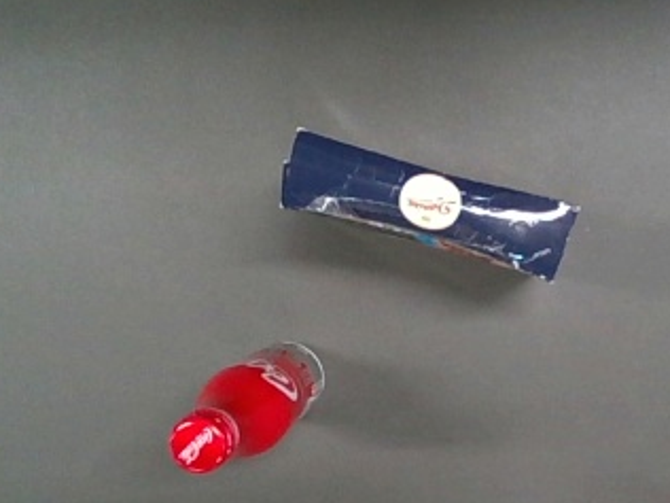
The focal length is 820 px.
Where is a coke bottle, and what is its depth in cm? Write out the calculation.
Location: (249, 404)
Endpoints: (225, 369), (267, 448)
Size in pixels = √((267 − 225)² + (448 − 369)²) = 89 px
Real size ≈ 5.1 cm
Distance = focal length × real size ÷ size in pixels = 820 × 5.1 ÷ 89 = 47.0 cm
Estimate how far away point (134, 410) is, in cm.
57.0
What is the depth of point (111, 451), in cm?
57.4
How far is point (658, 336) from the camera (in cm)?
56.4
